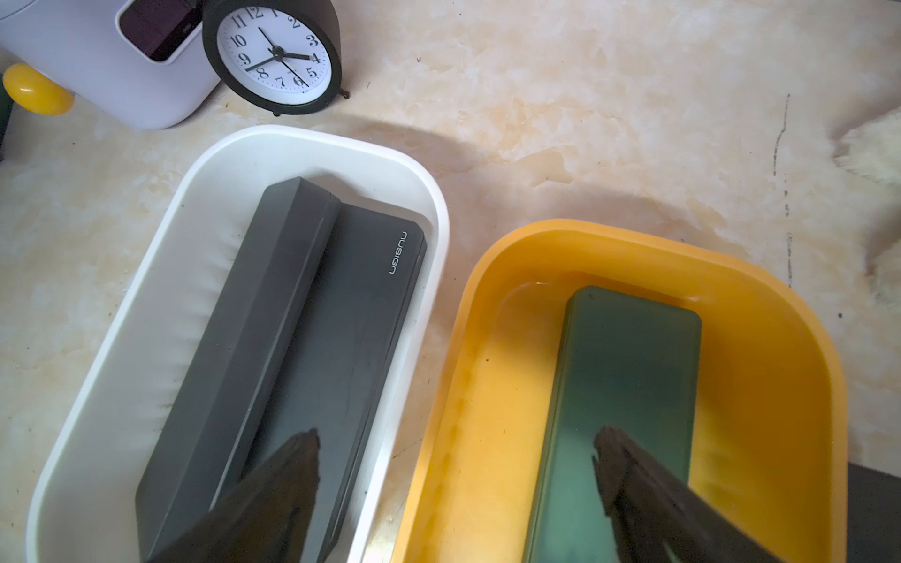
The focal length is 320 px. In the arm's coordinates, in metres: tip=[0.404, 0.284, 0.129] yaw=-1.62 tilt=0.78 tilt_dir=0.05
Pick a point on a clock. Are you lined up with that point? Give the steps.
Clock: pixel (270, 41)
Where the gripper would land, going straight down: (471, 420)
Error right in the image: about -0.137 m
Error up in the image: about 0.231 m
Image right, in the arm's axes = (cos(yaw), sin(yaw)) = (cos(-1.62), sin(-1.62)) = (-0.049, -0.999)
Image up, in the arm's axes = (-sin(yaw), cos(yaw)) = (0.999, -0.049)
Move = error right * image right + error up * image up = -0.137 * (-0.049, -0.999) + 0.231 * (0.999, -0.049) = (0.237, 0.126) m
New position = tip + move = (0.404, 0.284) + (0.237, 0.126) = (0.641, 0.410) m
Distance to move = sqrt(0.237^2 + 0.126^2) = 0.268 m
Lined up (within 0.02 m)? 0.268 >= 0.02, so no
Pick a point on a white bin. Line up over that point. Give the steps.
White bin: pixel (82, 524)
Where the gripper would land, going straight down: (471, 420)
Error right in the image: about -0.194 m
Error up in the image: about -0.046 m
Image right, in the arm's axes = (cos(yaw), sin(yaw)) = (cos(-1.62), sin(-1.62)) = (-0.049, -0.999)
Image up, in the arm's axes = (-sin(yaw), cos(yaw)) = (0.999, -0.049)
Move = error right * image right + error up * image up = -0.194 * (-0.049, -0.999) + (-0.046) * (0.999, -0.049) = (-0.036, 0.196) m
New position = tip + move = (0.404, 0.284) + (-0.036, 0.196) = (0.368, 0.480) m
Distance to move = sqrt((-0.036)^2 + 0.196^2) = 0.199 m
Lined up already (within 0.02 m)? 0.199 >= 0.02, so no
